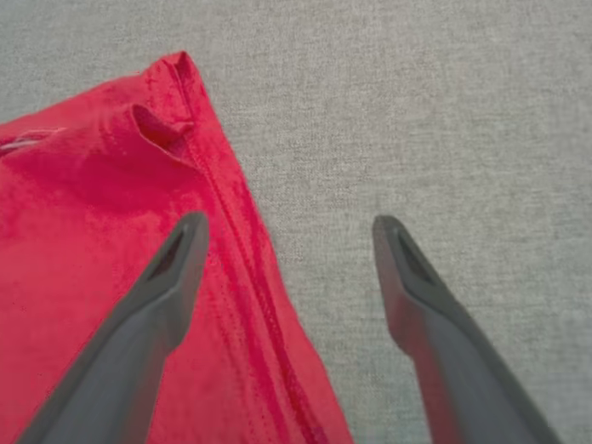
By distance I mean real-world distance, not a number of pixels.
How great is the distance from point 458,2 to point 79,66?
0.188 metres

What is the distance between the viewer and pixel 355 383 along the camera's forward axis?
14.2 centimetres

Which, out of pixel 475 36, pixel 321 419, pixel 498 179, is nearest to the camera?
pixel 321 419

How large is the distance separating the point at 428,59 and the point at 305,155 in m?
0.069

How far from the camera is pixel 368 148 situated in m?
0.168

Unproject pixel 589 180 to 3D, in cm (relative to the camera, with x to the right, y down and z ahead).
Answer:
(10.5, -1.5, 15.4)

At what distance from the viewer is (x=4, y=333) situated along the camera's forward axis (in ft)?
0.508

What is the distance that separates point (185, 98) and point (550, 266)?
153mm

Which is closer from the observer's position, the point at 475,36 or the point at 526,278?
the point at 526,278

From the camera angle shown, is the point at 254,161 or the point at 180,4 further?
the point at 180,4

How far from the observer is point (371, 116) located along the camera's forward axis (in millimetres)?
172

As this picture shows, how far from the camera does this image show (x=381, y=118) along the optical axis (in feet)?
0.562

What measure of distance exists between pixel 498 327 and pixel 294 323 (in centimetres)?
6.6

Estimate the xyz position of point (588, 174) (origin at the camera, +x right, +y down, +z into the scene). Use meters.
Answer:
(0.105, -0.017, 0.154)

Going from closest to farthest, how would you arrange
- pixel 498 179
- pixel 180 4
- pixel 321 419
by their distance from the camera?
1. pixel 321 419
2. pixel 498 179
3. pixel 180 4

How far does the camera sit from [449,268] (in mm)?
150

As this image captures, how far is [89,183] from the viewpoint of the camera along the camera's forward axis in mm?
164

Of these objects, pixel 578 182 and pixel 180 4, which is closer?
pixel 578 182

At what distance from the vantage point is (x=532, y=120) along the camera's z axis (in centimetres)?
16.4

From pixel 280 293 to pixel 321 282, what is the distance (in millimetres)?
15

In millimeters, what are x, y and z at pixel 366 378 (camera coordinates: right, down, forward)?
(23, 51, 142)

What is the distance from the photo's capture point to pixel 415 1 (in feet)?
0.630
